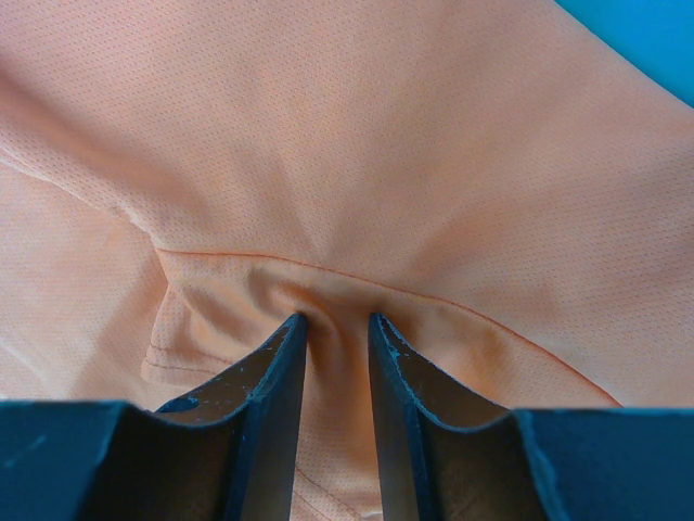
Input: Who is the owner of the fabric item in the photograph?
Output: The photograph does not reveal this.
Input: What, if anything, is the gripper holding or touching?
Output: It appears to be at the fabric, but a firm grasp cannot be confirmed.
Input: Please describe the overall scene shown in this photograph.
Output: A peach-coloured fabric item with a fine, dimpled texture and visible seams fills most of the view, lying in soft folds. Two dark gripper fingers extend from the bottom edge over the fabric. A bright blue area is visible in the upper right corner.
Input: Is pixel x=459, y=491 out past 2.5 cm from the camera?
Output: yes
